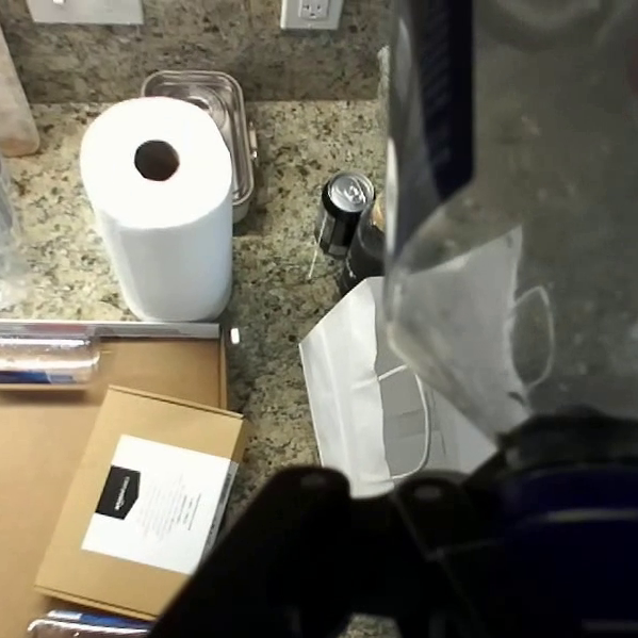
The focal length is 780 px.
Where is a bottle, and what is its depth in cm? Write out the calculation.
Pixel: (10, 360)
Edges: (4, 387), (7, 333)
Size in the image = sqrt((7 - 4)^2 + (387 - 333)^2) = 54 px
Physical size ≈ 6.1 cm
Depth = focal length * physical size / size in the image = 780 * 6.1 / 54 = 88.1 cm
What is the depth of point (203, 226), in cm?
72.0
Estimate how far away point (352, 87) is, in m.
1.093
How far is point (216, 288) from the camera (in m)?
0.885
